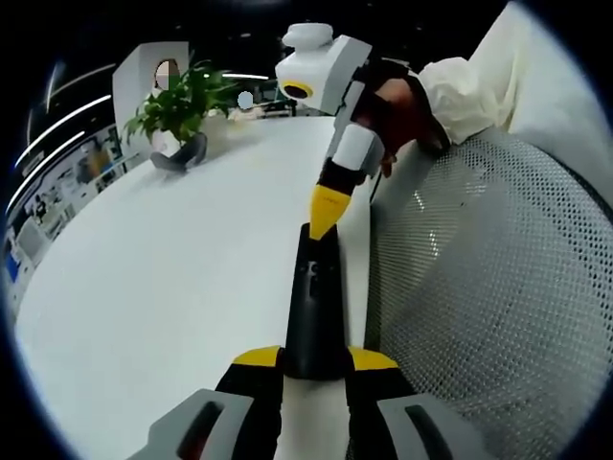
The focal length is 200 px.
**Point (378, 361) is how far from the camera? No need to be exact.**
8 cm

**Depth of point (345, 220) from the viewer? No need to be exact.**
23 cm

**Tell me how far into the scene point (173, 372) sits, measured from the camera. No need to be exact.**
10 cm

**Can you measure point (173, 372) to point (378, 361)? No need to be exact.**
14 cm

